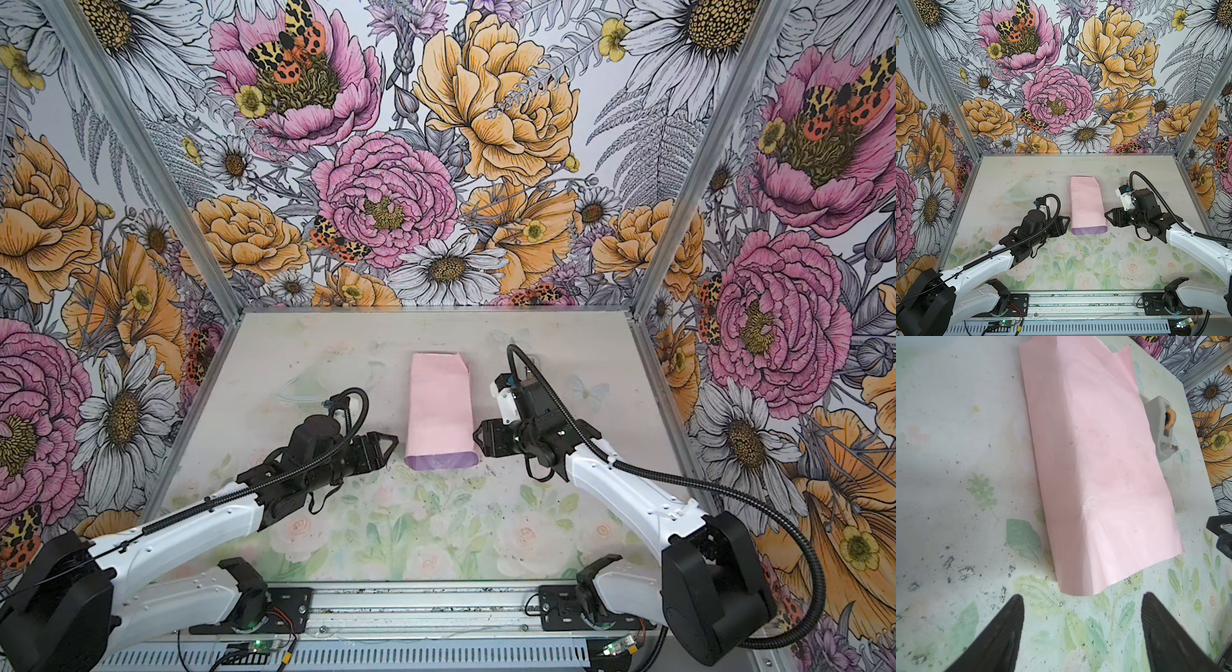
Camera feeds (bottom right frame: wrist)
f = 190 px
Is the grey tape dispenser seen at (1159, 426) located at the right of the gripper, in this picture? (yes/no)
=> Yes
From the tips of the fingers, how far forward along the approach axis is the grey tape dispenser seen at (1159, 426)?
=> 33.8 centimeters
